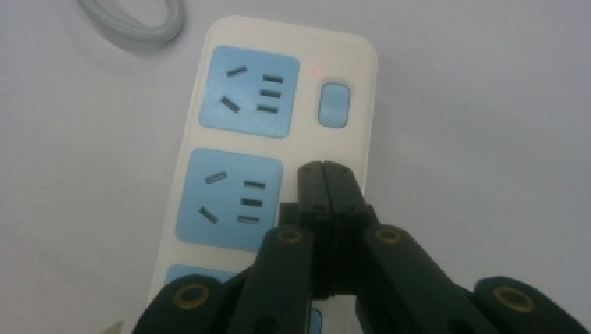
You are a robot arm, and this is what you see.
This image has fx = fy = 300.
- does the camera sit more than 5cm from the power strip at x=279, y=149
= yes
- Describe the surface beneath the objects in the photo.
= A plain, pale grey or white surface.
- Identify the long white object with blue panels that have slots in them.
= It is a power strip with several outlets.
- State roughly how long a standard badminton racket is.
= About 67 centimetres.
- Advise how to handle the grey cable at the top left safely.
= Grip it gently and avoid pulling hard or bending it sharply.
